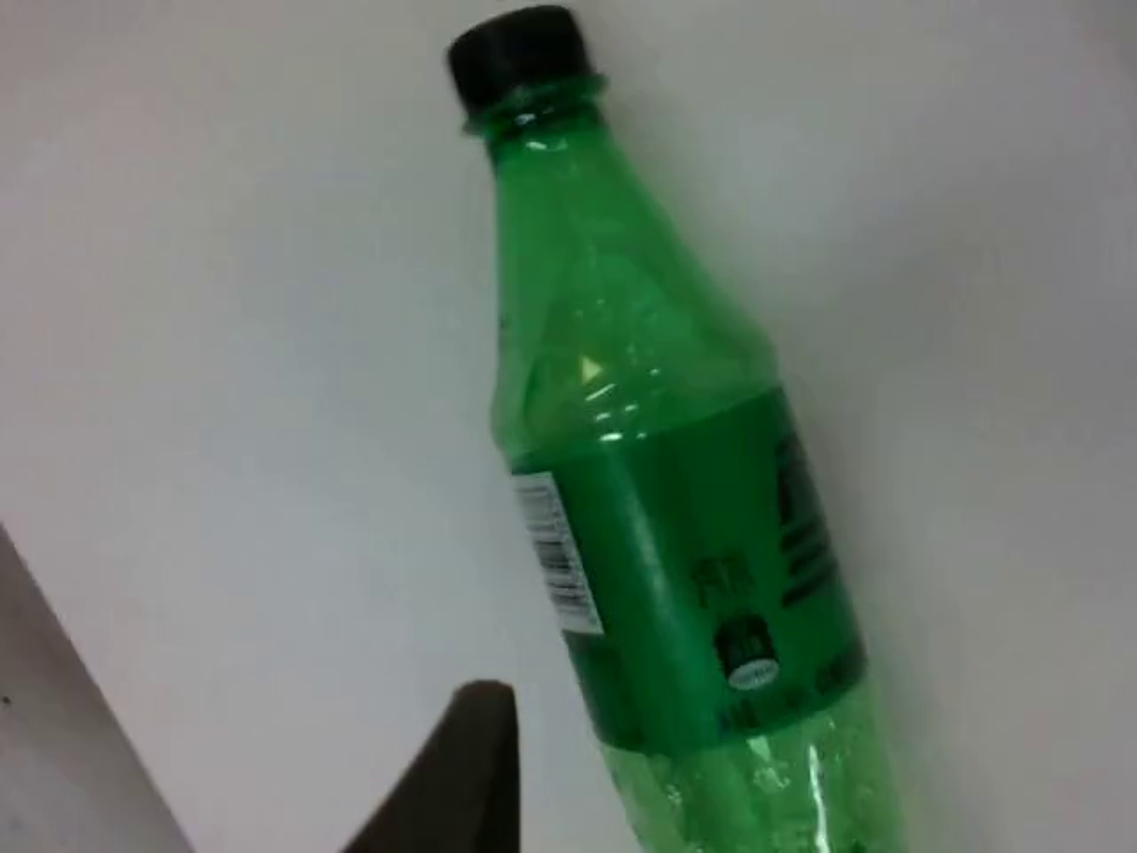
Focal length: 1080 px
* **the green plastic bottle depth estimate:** 20.0 cm
